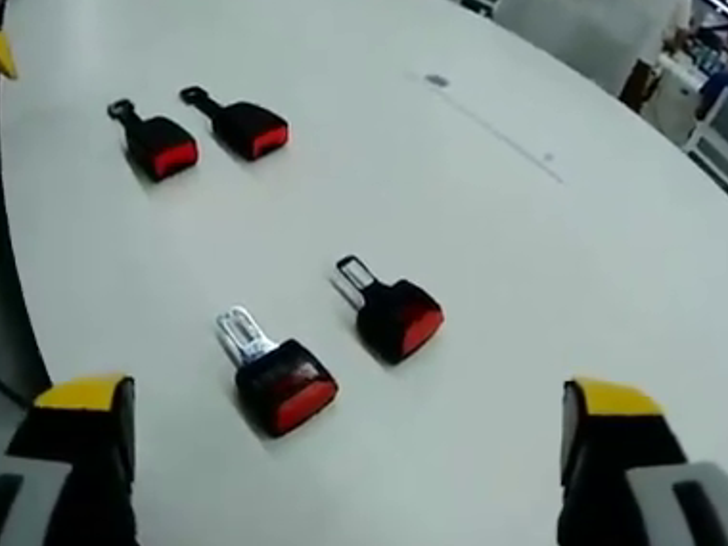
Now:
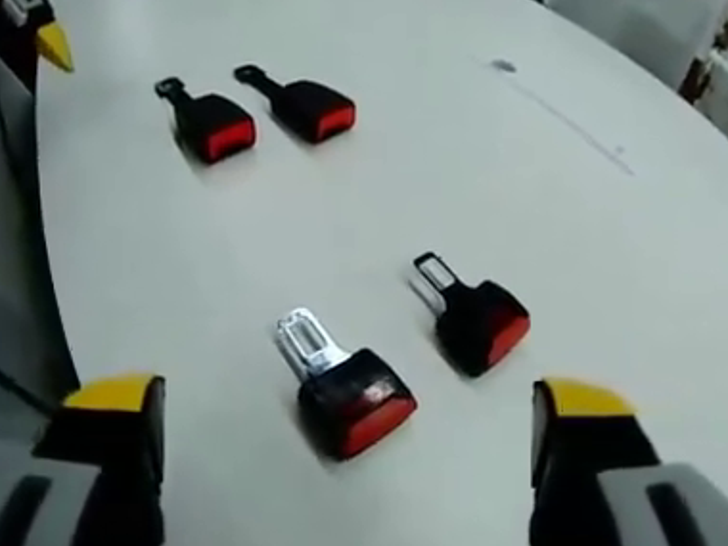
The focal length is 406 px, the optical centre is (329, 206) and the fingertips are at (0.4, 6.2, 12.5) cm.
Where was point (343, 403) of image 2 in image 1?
[275, 386]
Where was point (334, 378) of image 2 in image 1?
[265, 365]
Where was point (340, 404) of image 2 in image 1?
[272, 387]
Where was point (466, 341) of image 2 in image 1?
[383, 333]
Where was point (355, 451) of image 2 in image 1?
[286, 429]
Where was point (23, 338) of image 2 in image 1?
out of view
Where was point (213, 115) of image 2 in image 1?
[160, 137]
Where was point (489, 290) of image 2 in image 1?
[404, 287]
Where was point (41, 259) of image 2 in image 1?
[9, 270]
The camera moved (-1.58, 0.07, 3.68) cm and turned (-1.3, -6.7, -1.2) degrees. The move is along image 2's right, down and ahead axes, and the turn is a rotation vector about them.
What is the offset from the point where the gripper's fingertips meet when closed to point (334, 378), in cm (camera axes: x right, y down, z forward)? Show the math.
In image 1: (265, 365)
Lens distortion: small
Without the rotation = (265, 365) rotated by (1.3, 6.7, 1.2) degrees = (310, 352)
Parallax in y = 352 - 378 = -26 px
Pixels from centre = 352 - 206 = 146 px
Depth = (focal length * move down - pixels from centre * move ahead) / parallax = (406 * 0.07 - 146 * 3.68) / (-26) = (28.42 - 537.28) / (-26) = -508.86 / (-26) = 19.6 cm
Right of the camera ≈ 0.2 cm
Down from the camera ≈ 8.8 cm
Offset = (right, down, depth) - fingertips = (0.2, 8.8, 19.6) - (0.4, 6.2, 12.5) = (-0.2, 2.6, 7.1) cm
Between the fingers? no
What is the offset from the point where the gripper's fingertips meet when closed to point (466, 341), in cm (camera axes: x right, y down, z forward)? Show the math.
In image 1: (383, 333)
Lens distortion: too large to triangulate
Estimated depth ≈ 21.9 cm
Right of the camera ≈ 8.0 cm
Down from the camera ≈ 7.9 cm
Offset = (right, down, depth) - fingertips = (8.0, 7.9, 21.9) - (0.4, 6.2, 12.5) = (7.6, 1.7, 9.4) cm
Between the fingers? no
